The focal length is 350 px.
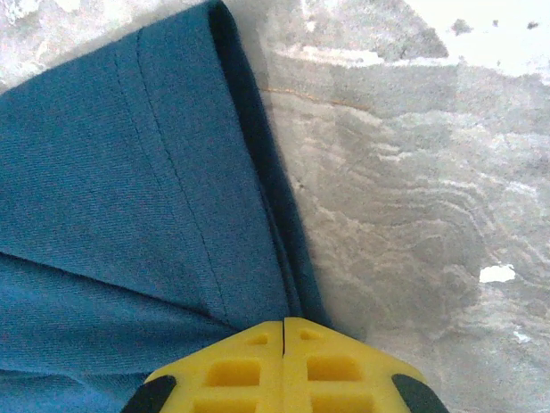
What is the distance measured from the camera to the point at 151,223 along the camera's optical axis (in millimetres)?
97

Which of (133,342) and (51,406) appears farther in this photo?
(51,406)

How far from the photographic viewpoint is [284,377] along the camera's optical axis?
63mm

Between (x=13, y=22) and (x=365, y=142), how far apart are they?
0.108 metres

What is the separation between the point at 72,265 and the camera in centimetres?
10.5

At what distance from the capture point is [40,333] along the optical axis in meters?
0.113

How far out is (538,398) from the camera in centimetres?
8.9

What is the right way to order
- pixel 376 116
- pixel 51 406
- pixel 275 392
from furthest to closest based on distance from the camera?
1. pixel 51 406
2. pixel 376 116
3. pixel 275 392

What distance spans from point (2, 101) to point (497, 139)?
0.427 ft

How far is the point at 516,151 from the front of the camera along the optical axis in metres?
0.075

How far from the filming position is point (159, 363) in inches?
4.18

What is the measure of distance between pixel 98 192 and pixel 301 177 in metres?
0.056

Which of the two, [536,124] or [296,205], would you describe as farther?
[296,205]

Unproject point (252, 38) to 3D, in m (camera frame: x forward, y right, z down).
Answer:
(0.085, -0.005, -0.041)

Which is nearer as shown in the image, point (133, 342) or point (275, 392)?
point (275, 392)

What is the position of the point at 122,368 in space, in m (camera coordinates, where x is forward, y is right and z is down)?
(0.109, -0.048, 0.051)

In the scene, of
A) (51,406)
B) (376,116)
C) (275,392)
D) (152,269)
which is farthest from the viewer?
(51,406)

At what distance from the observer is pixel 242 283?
96mm

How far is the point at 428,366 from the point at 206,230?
0.235 ft

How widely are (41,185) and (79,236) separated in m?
0.018

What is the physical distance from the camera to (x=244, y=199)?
9.0 cm

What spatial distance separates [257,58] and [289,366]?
7.0cm

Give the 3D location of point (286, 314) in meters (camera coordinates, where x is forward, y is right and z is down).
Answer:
(0.096, 0.003, 0.030)
